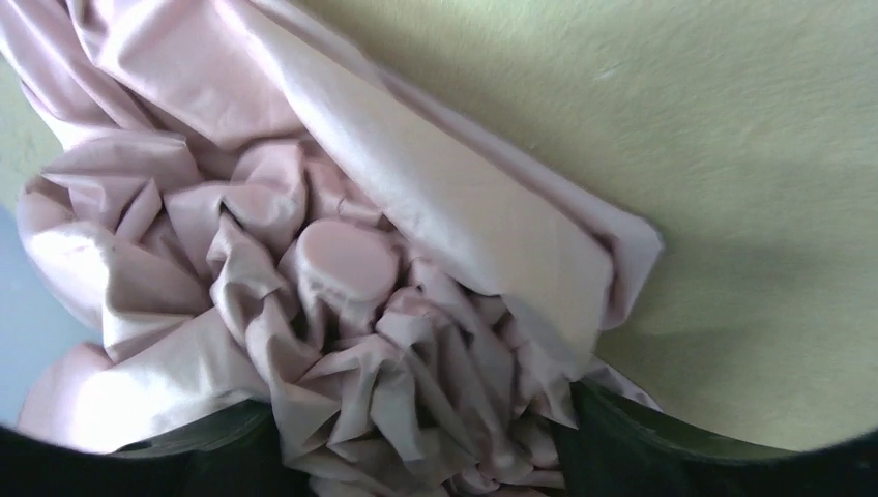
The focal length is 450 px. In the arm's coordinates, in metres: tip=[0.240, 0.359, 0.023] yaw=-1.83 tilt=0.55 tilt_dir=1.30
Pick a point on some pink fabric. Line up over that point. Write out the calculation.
Pink fabric: pixel (321, 258)
Going straight down, the gripper lands at: (468, 325)
Gap right in the picture: about -0.012 m
Gap up in the picture: about 0.063 m
Picture right, in the arm's axes = (cos(yaw), sin(yaw)) = (cos(-1.83), sin(-1.83)) = (-0.256, -0.967)
Picture up, in the arm's axes = (-sin(yaw), cos(yaw)) = (0.967, -0.256)
Move = gap right * picture right + gap up * picture up = -0.012 * (-0.256, -0.967) + 0.063 * (0.967, -0.256) = (0.064, -0.005) m
New position = tip + move = (0.240, 0.359) + (0.064, -0.005) = (0.304, 0.354) m
Distance to move = sqrt(0.064^2 + (-0.005)^2) = 0.064 m
Lined up before moving (within 0.02 m)? 0.064 >= 0.02, so no
